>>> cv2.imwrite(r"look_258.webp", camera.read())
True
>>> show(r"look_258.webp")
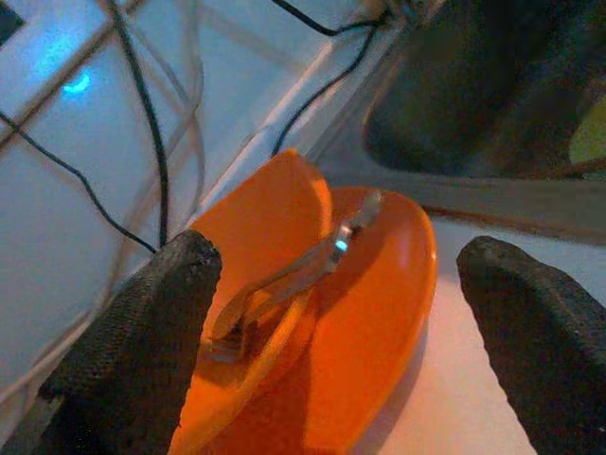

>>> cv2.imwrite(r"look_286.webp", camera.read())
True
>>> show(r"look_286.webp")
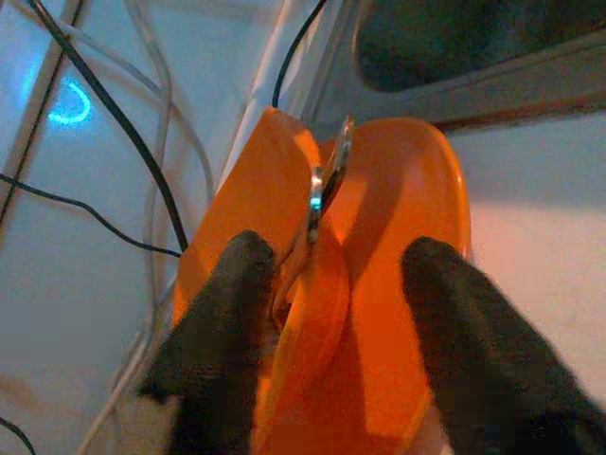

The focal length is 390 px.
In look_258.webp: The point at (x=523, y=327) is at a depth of 75 mm.
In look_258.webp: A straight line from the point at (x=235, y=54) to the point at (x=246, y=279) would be 239 mm long.
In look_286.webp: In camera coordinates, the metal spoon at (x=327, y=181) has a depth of 103 mm.
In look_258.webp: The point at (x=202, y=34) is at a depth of 361 mm.
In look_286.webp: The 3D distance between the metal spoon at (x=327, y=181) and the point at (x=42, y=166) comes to 301 mm.
